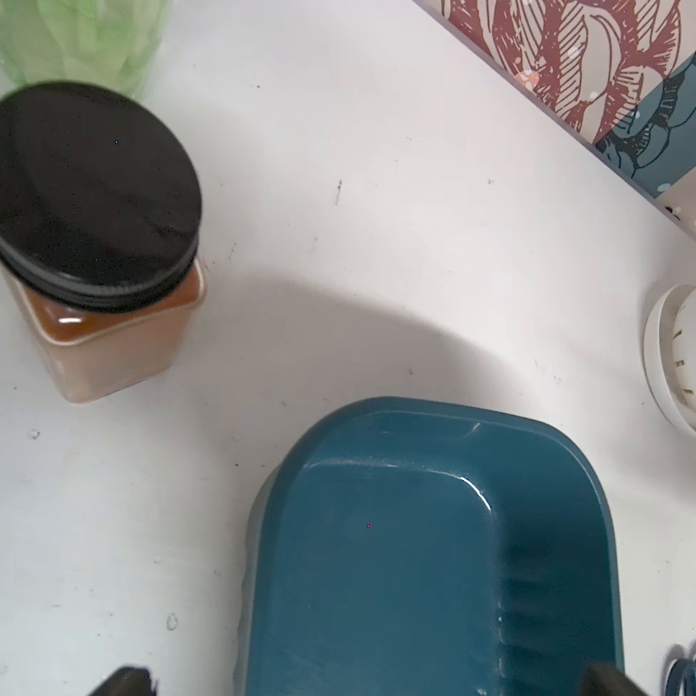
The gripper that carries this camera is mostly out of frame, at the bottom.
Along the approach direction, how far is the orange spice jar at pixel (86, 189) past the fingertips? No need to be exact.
4 centimetres
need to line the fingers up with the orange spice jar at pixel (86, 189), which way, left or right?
Left
